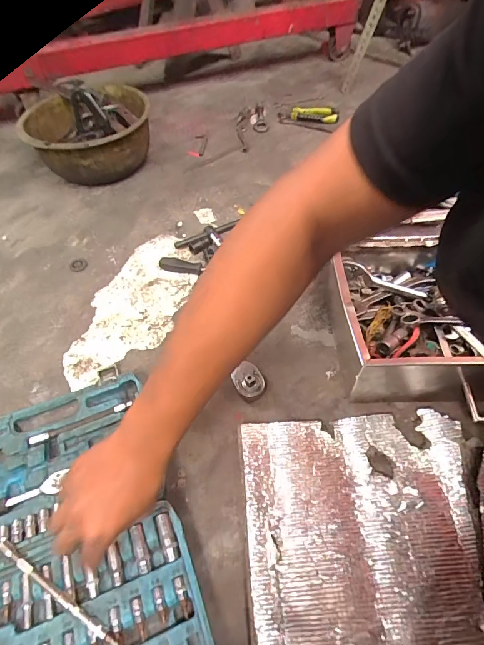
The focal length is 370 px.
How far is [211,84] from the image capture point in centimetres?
128.4

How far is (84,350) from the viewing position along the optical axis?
62.6 centimetres

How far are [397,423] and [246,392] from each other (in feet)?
0.717

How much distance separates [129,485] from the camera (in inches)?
13.14

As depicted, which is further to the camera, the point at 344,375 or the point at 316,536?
the point at 344,375

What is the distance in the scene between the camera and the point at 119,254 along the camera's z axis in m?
0.757

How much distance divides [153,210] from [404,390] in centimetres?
64.2

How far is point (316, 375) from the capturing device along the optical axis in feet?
1.888

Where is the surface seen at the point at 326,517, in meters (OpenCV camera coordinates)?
(0.103, 0.238, 0.449)

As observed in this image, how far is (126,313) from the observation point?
2.195 feet

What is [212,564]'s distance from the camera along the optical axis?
43.7cm

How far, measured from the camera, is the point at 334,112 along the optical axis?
107.5cm

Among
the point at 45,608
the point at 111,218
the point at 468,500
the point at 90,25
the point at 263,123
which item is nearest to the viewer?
the point at 45,608

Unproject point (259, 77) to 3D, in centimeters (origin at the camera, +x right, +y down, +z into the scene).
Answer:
(5.9, -84.7, 127.0)

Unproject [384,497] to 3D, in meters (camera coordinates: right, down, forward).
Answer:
(0.177, 0.217, 0.455)

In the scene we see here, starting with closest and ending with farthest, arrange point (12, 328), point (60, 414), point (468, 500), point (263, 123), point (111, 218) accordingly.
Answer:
point (468, 500) < point (60, 414) < point (12, 328) < point (111, 218) < point (263, 123)

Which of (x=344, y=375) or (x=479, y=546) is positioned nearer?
(x=479, y=546)

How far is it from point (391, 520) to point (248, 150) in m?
0.873

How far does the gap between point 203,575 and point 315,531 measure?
14.1cm

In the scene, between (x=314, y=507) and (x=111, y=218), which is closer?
(x=314, y=507)

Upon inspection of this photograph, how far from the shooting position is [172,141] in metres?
1.012

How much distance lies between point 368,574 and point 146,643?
0.817ft

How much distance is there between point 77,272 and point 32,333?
14.9 cm
